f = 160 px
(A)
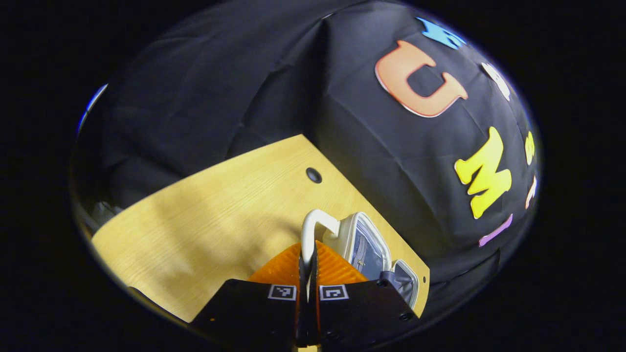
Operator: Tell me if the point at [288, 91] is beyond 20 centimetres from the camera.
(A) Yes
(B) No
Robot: A
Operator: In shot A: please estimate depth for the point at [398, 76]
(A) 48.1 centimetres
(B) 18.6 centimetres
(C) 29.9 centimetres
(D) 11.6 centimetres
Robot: C
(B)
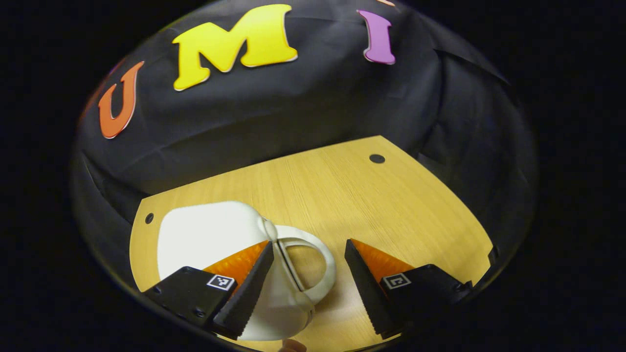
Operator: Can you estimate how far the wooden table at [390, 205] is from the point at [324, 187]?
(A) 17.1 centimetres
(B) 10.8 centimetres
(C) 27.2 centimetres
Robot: A
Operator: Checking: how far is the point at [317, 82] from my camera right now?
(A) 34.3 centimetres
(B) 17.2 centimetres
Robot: A
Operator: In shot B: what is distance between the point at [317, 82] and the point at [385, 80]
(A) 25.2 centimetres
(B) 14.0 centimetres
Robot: A
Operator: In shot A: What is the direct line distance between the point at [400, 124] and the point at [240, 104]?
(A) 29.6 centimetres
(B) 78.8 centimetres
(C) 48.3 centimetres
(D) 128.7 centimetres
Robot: C
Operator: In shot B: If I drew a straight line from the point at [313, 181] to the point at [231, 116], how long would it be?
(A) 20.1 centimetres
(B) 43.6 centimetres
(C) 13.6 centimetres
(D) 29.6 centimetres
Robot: D
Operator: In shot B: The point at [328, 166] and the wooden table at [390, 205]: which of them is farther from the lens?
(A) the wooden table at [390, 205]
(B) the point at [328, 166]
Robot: B
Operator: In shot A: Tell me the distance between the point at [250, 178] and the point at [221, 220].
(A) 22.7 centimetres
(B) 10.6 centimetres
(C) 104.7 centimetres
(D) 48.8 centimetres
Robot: B
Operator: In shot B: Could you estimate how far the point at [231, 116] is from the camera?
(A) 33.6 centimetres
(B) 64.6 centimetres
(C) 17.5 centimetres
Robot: A
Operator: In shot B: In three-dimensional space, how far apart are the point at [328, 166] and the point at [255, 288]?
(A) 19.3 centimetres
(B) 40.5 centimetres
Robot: B
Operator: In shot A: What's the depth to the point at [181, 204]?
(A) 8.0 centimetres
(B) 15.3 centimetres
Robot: B
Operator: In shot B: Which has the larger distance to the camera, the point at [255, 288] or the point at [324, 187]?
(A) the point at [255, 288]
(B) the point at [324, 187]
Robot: B
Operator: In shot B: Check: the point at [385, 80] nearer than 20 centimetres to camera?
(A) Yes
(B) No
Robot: B
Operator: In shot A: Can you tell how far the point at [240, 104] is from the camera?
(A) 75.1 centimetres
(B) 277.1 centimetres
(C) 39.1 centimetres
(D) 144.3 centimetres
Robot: C
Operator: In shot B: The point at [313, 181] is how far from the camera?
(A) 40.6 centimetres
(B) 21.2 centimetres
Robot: A
